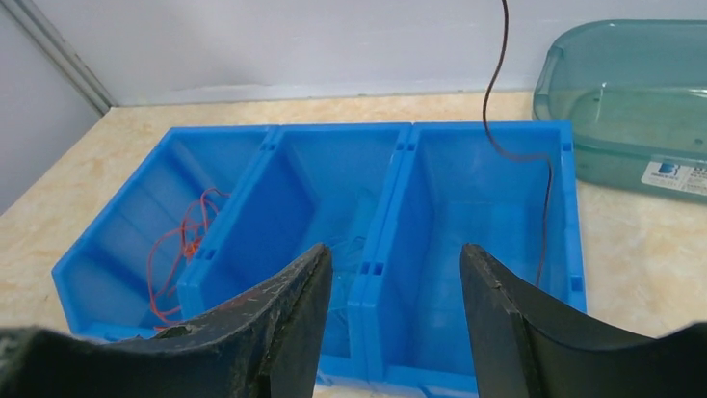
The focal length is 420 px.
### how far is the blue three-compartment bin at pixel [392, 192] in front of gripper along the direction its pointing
15.6 centimetres

